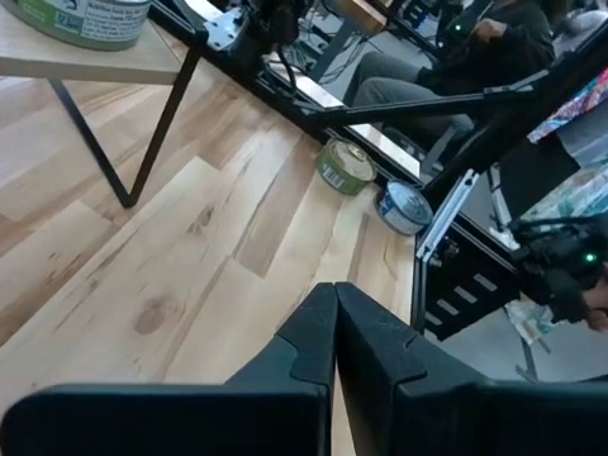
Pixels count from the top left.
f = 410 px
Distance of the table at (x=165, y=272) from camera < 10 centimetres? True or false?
false

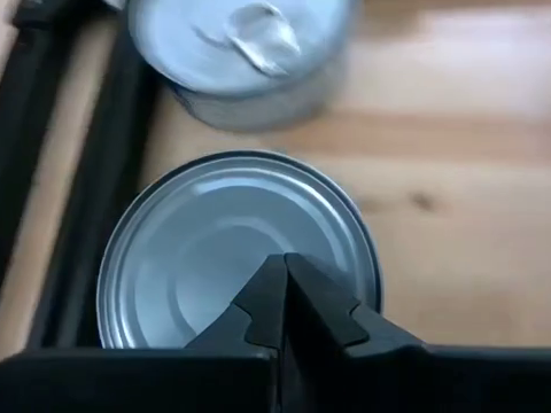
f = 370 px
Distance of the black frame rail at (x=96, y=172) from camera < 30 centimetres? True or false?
true

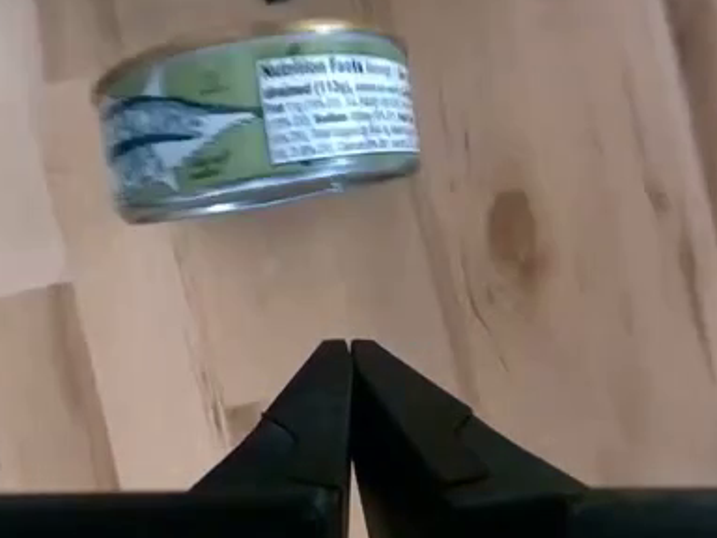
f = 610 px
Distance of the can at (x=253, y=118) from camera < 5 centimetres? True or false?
false

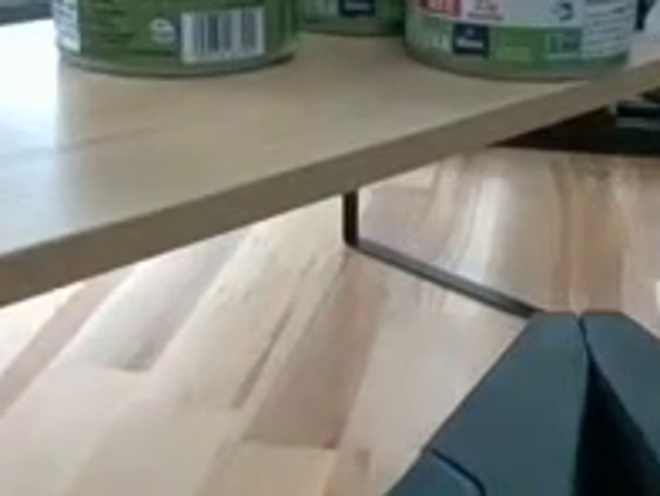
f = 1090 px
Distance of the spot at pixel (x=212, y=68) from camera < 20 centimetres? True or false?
false

